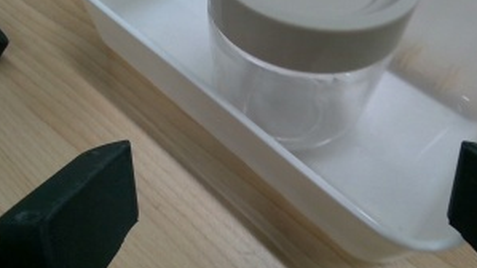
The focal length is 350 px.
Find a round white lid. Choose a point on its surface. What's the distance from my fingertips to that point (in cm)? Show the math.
Where the fingertips would meet: at (288, 155), depth ≈ 11.2 cm
Round white lid: at (315, 2), depth ≈ 12.3 cm
Forward = object depth - fingertip depth = 12.3 - 11.2 = 1.1 cm
Right of the fingertips ≈ 1.0 cm
Down from the fingertips ≈ -5.4 cm
Distance = √(forward² + right² + down²) = √(1.1² + 1.0² + (-5.4)²) = 5.6 cm
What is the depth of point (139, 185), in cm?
17.1
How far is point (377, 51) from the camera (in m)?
0.118
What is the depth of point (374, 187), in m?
0.178
